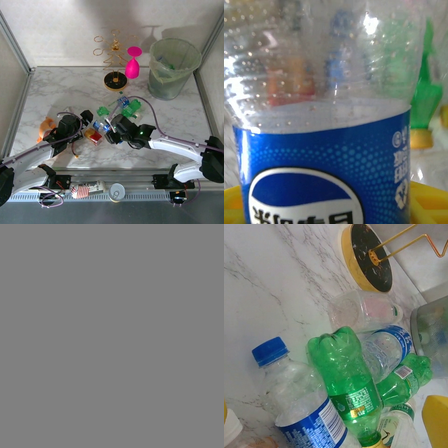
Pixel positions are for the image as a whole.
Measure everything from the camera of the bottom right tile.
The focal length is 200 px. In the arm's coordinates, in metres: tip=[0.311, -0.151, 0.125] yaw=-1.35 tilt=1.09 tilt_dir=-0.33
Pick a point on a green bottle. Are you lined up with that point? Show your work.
Green bottle: at (347, 384)
Where the gripper would land if it went straight down: (231, 406)
Gap right in the picture ≈ 0.100 m
Gap up in the picture ≈ 0.027 m
Picture right, in the arm's axes = (cos(yaw), sin(yaw)) = (cos(-1.35), sin(-1.35)) = (0.219, -0.976)
Picture up, in the arm's axes = (-sin(yaw), cos(yaw)) = (0.976, 0.219)
Move = gap right × picture right + gap up × picture up = 0.100 × (0.219, -0.976) + 0.027 × (0.976, 0.219) = (0.048, -0.092) m
Target = tip + move = (0.311, -0.151) + (0.048, -0.092) = (0.359, -0.243) m
Length of the move = √(0.048² + (-0.092)²) = 0.104 m
Lined up (within 0.02 m)? 0.104 ≥ 0.02, so no
